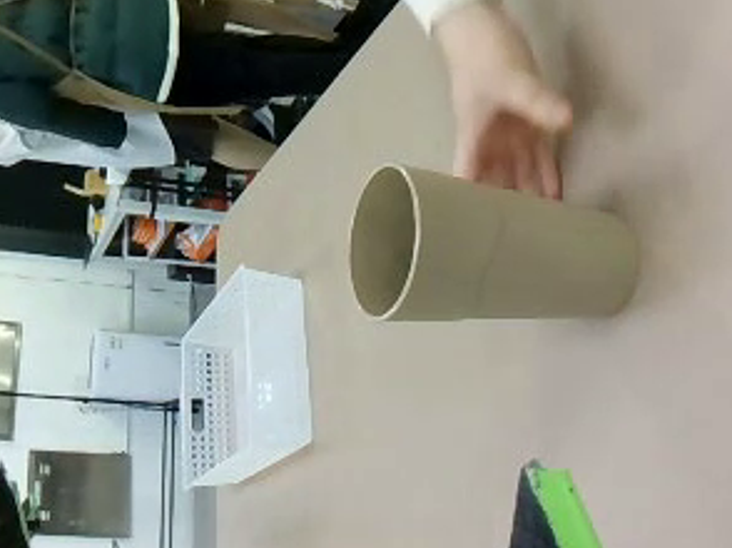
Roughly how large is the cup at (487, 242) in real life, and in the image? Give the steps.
True size ≈ 17.5 cm
Endpoints: (349, 242), (638, 242)
Apparent size = 638 - 349 = 289 px
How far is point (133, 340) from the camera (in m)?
4.344
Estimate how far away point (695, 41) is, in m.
0.474
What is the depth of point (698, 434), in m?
0.439
